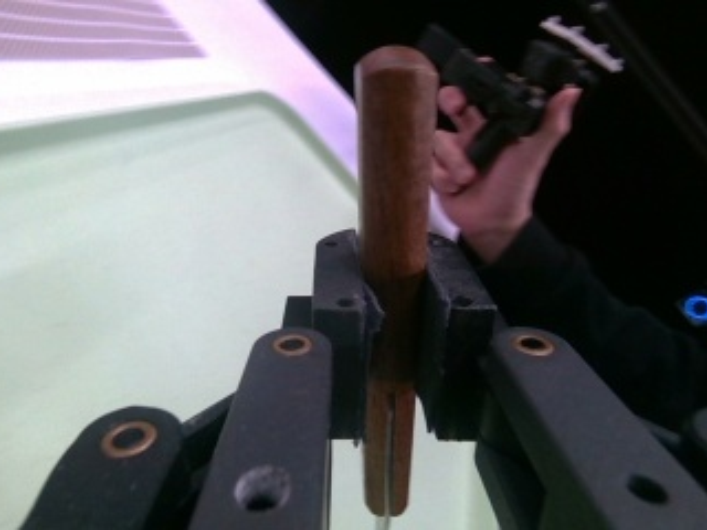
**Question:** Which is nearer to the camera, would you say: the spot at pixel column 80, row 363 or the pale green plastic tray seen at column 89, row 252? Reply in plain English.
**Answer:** Depth-wise, of the spot at pixel column 80, row 363 and the pale green plastic tray seen at column 89, row 252, the nearer is the spot at pixel column 80, row 363.

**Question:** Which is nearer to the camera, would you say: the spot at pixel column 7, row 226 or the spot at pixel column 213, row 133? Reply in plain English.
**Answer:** Depth-wise, of the spot at pixel column 7, row 226 and the spot at pixel column 213, row 133, the nearer is the spot at pixel column 7, row 226.

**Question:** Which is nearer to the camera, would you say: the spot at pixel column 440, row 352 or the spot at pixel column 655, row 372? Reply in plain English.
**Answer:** Depth-wise, of the spot at pixel column 440, row 352 and the spot at pixel column 655, row 372, the nearer is the spot at pixel column 440, row 352.

